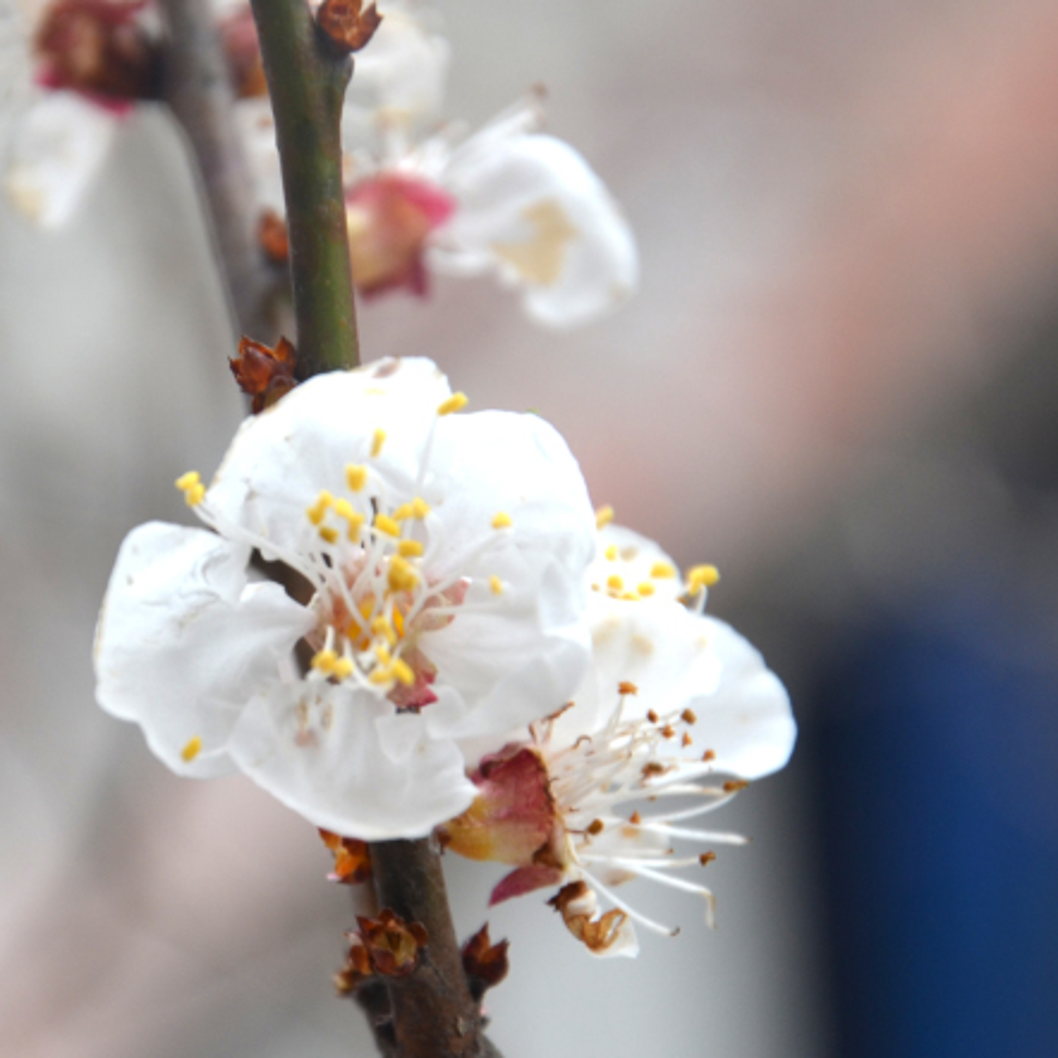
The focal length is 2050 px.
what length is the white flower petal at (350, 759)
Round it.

Around 1cm.

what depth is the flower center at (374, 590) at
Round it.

Around 11cm.

